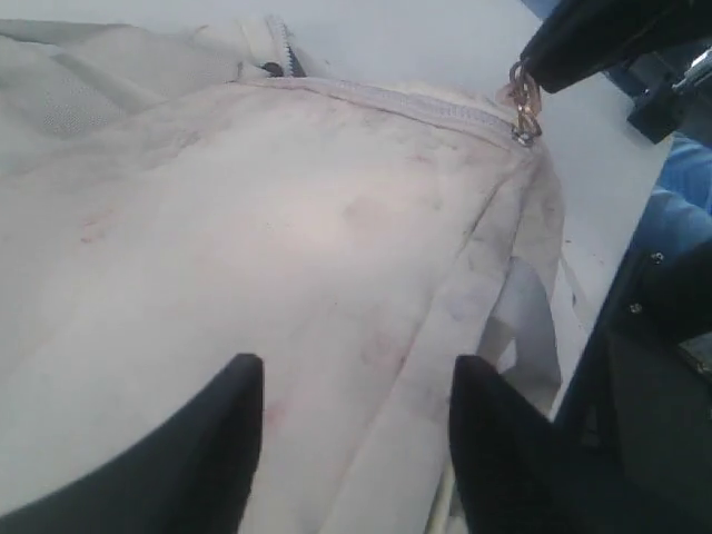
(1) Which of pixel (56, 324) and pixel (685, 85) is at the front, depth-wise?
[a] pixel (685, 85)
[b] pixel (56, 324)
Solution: b
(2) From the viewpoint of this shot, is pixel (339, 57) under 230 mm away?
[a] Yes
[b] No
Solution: b
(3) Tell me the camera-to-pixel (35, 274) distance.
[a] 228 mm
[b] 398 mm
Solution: a
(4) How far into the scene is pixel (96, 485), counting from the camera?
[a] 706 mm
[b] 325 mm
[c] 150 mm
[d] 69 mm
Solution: d
